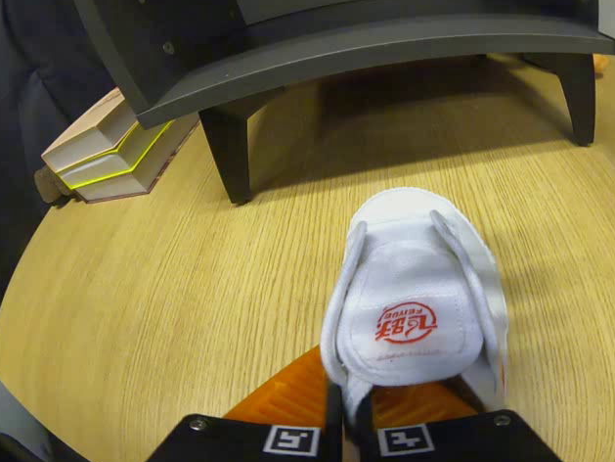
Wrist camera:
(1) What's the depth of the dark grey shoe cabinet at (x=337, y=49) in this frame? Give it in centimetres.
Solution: approx. 16 centimeters
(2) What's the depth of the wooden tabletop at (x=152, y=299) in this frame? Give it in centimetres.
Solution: approx. 24 centimeters
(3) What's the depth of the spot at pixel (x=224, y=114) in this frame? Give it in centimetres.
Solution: approx. 23 centimeters
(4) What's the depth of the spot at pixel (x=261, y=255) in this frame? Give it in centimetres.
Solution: approx. 24 centimeters
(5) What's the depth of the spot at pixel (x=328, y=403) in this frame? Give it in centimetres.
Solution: approx. 9 centimeters
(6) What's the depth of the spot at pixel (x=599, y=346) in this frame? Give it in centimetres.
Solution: approx. 11 centimeters
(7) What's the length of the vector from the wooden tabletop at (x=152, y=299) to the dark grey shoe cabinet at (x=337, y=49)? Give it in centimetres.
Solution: approx. 25 centimeters
